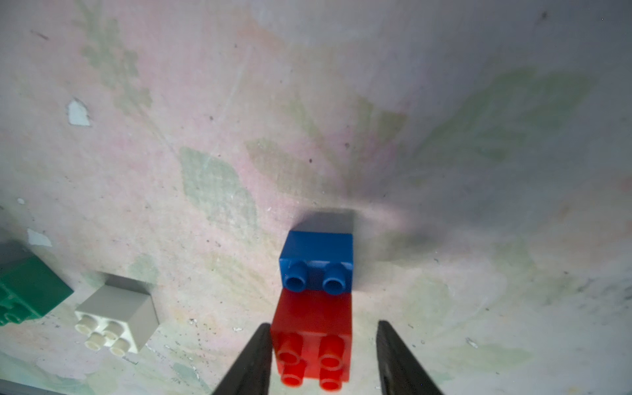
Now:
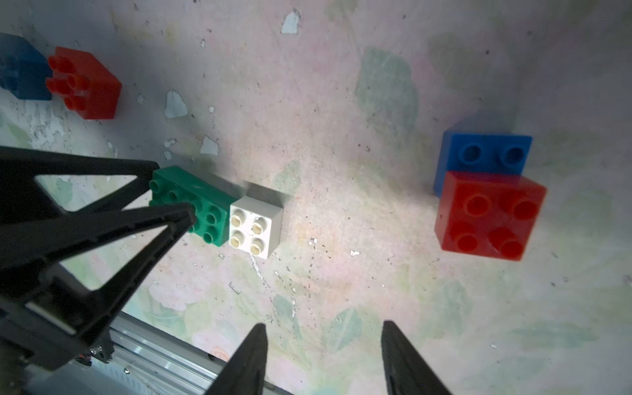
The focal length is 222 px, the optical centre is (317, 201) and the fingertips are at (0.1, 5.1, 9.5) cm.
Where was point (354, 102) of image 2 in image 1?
[187, 201]
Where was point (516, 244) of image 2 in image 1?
[332, 383]
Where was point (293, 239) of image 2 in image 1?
[172, 320]
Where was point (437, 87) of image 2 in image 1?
[270, 191]
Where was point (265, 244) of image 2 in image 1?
[129, 342]
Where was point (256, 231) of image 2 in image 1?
[114, 333]
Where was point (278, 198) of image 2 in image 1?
[141, 286]
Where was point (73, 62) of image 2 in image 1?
out of view
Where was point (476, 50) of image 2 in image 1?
[298, 158]
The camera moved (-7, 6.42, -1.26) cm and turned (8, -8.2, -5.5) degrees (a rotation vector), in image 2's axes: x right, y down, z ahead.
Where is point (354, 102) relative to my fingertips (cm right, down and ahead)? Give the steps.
Match in image 1: (187, 201)
Lens distortion: small
With the camera's turn undone = (187, 201) rotated by (-8, 8.2, 5.5) degrees = (225, 221)
Parallax in x = 225 - 354 = -129 px
Pixels from centre = 225 - 317 = -92 px
Depth = (focal length * move right - pixels from centre * move ahead) / parallax = (222 * (-7) - (-92) * (-1.26)) / (-129) = (-1554 - 115.92) / (-129) = -1669.92 / (-129) = 12.9 cm
Right of the camera ~ 2.1 cm
Down from the camera ~ -5.4 cm
From the fingertips = (right, down, depth) - fingertips = (2.1, -5.4, 12.9) - (0.1, 5.1, 9.5) = (2.0, -10.5, 3.4) cm
Would closing now pinch that exact spot? no
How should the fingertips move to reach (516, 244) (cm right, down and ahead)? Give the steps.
Match in image 1: (332, 383)
Lens distortion: small
With the camera's turn undone = (332, 383) rotated by (-8, 8.2, 5.5) degrees = (347, 448)
Parallax in y = 448 - 244 = 204 px
Pixels from centre = 448 - 201 = 247 px
Depth = (focal length * move down - pixels from centre * move ahead) / parallax = (222 * 6.42 - 247 * (-1.26)) / 204 = (1425.24 - (-311.22)) / 204 = 1736.46 / 204 = 8.5 cm
Right of the camera ~ 7.7 cm
Down from the camera ~ 1.5 cm
From the fingertips = (right, down, depth) - fingertips = (7.7, 1.5, 8.5) - (0.1, 5.1, 9.5) = (7.6, -3.6, -1.0) cm
Would closing now pinch that exact spot? no
